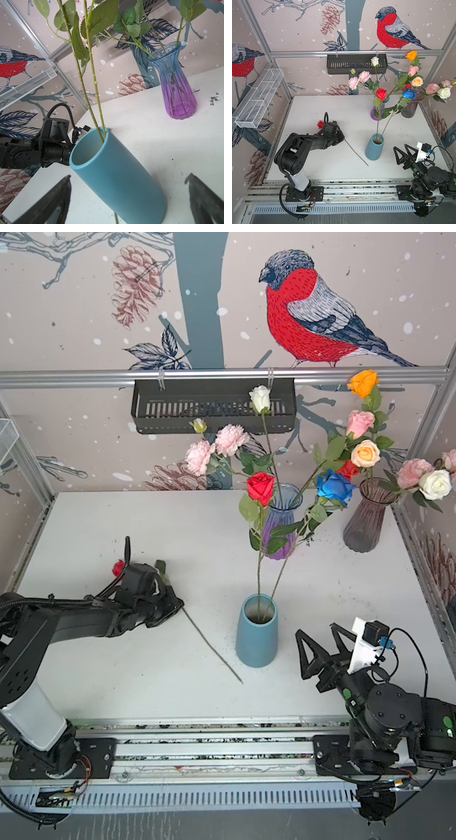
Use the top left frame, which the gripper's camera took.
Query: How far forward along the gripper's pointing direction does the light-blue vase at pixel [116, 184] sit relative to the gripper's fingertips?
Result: 6cm or so.
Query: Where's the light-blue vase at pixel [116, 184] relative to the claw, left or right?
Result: The light-blue vase at pixel [116, 184]? left.
